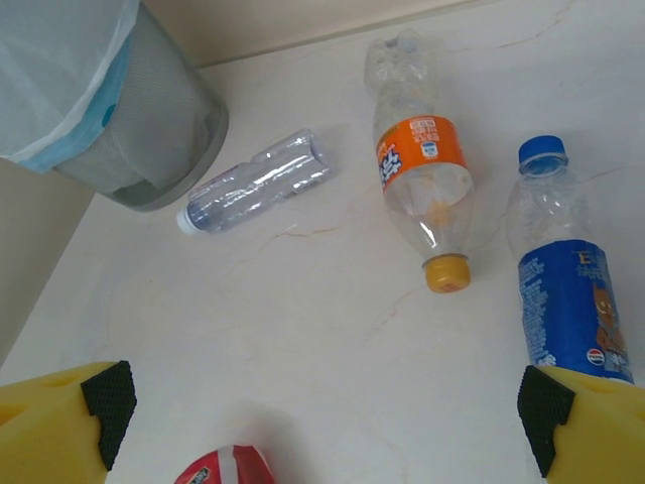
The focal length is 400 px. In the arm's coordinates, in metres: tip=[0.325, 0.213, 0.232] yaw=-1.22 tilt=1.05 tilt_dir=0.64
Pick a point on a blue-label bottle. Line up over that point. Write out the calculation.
Blue-label bottle: at (564, 292)
Where the gripper would land: (468, 436)
Offset right in the picture ≈ 0.071 m
Offset up in the picture ≈ 0.067 m
Picture right, in the arm's axes = (cos(yaw), sin(yaw)) = (cos(-1.22), sin(-1.22)) = (0.344, -0.939)
Picture up, in the arm's axes = (-sin(yaw), cos(yaw)) = (0.939, 0.344)
Move = offset right · picture right + offset up · picture up = 0.071 · (0.344, -0.939) + 0.067 · (0.939, 0.344) = (0.087, -0.044) m
New position = tip + move = (0.325, 0.213) + (0.087, -0.044) = (0.412, 0.169) m
Length of the move = √(0.087² + (-0.044)²) = 0.097 m
Lined up before the move (within 0.02 m)? 0.097 ≥ 0.02, so no
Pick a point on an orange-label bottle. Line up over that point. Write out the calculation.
Orange-label bottle: at (423, 171)
Where the gripper would land: (468, 436)
Offset right in the picture ≈ 0.006 m (measured in the arm's xy plane; from this camera angle, the point appears left of the landing spot)
Offset up in the picture ≈ 0.171 m
Picture right, in the arm's axes = (cos(yaw), sin(yaw)) = (cos(-1.22), sin(-1.22)) = (0.344, -0.939)
Picture up, in the arm's axes = (-sin(yaw), cos(yaw)) = (0.939, 0.344)
Move = offset right · picture right + offset up · picture up = 0.006 · (0.344, -0.939) + 0.171 · (0.939, 0.344) = (0.163, 0.053) m
New position = tip + move = (0.325, 0.213) + (0.163, 0.053) = (0.488, 0.266) m
Length of the move = √(0.163² + 0.053²) = 0.171 m
Lined up before the move (within 0.02 m)? 0.171 ≥ 0.02, so no
